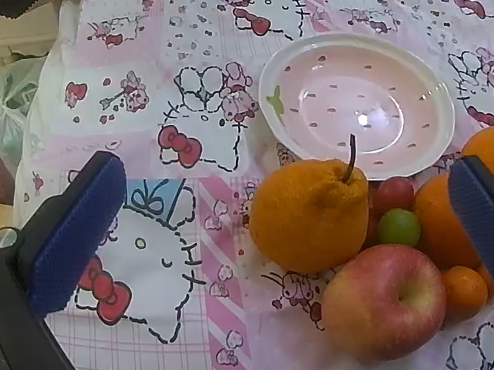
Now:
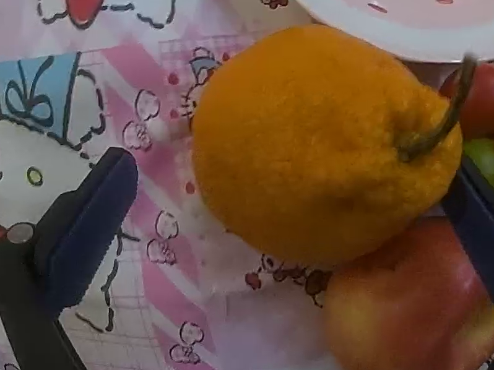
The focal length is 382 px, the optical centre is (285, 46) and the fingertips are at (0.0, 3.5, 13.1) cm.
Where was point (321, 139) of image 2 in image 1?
[308, 176]
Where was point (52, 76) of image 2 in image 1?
[166, 188]
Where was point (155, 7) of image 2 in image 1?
[227, 162]
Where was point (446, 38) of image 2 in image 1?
[376, 173]
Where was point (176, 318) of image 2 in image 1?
[225, 328]
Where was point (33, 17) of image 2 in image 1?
[157, 160]
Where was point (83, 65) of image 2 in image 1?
[186, 185]
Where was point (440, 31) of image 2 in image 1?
[374, 172]
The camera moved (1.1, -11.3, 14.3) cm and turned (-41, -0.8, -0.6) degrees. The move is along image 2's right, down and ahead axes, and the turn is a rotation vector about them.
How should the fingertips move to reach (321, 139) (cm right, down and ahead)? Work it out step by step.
Match in image 1: (308, 176)
Lens distortion: small
Without the rotation = (308, 176) rotated by (41, 0.8, 0.6) degrees = (314, -110)
Disparity in y = -110 - 139 = -249 px
Pixels from centre = -110 - 46 = -156 px
Depth = (focal length * move down - pixels from centre * move ahead) / disparity = (382 * (-11.3) - (-156) * 14.3) / (-249) = (-4316.6 - (-2230.8)) / (-249) = -2085.8 / (-249) = 8.4 cm
Right of the camera = (x - centre x) * depth / focal length = (321 - 285) * 8.4 / 382 = 0.8 cm
Down from the camera = (y - centre y) * depth / focal length = (139 - 46) * 8.4 / 382 = 2.0 cm
From the fingertips = (right, down, depth) - fingertips = (0.8, 2.0, 8.4) - (0.0, 3.5, 13.1) = (0.8, -1.5, -4.7) cm
Would the fingertips close on that exact spot? no
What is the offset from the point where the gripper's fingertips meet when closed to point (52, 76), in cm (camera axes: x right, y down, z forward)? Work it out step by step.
Match in image 1: (166, 188)
Lens distortion: too large to triangulate
Estimated depth ≈ 14.6 cm
Right of the camera ≈ -10.3 cm
Down from the camera ≈ 1.3 cm
From the fingertips = (right, down, depth) - fingertips = (-10.3, 1.3, 14.6) - (0.0, 3.5, 13.1) = (-10.3, -2.2, 1.5) cm
Would the fingertips close on that exact spot? no
